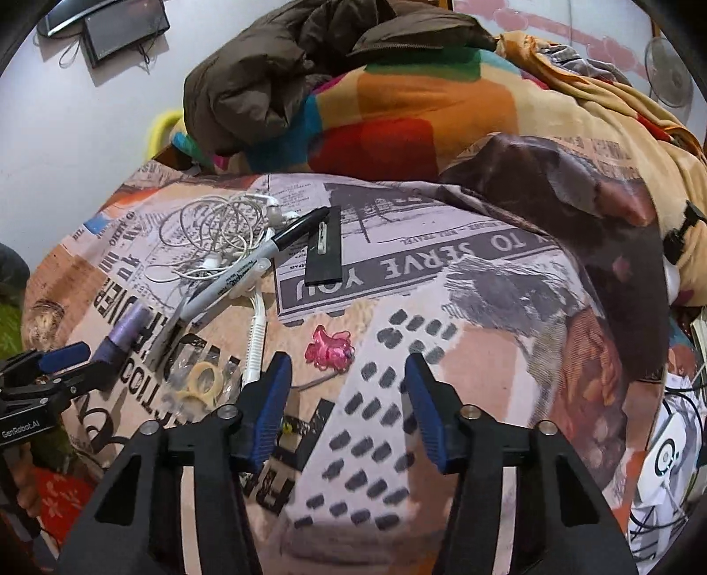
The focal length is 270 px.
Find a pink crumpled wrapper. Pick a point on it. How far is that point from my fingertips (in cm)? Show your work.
Where the fingertips would meet: at (347, 367), depth ~ 12.9 cm
Pink crumpled wrapper: at (329, 349), depth ~ 15.1 cm
Ahead = object depth - fingertip depth = 15.1 - 12.9 = 2.2 cm
Right of the fingertips ~ -1.0 cm
Down from the fingertips ~ -0.5 cm
Total distance = sqrt(ahead**2 + right**2 + down**2) = sqrt(2.2**2 + (-1.0)**2 + (-0.5)**2) = 2.5 cm
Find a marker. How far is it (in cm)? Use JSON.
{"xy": [247, 270], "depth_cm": 17.9}
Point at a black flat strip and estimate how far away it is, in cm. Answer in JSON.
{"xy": [326, 247], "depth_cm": 19.1}
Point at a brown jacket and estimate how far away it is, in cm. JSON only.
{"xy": [274, 75], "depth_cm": 23.7}
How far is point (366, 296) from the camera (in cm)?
16.7
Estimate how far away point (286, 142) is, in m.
0.33
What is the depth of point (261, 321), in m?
0.16
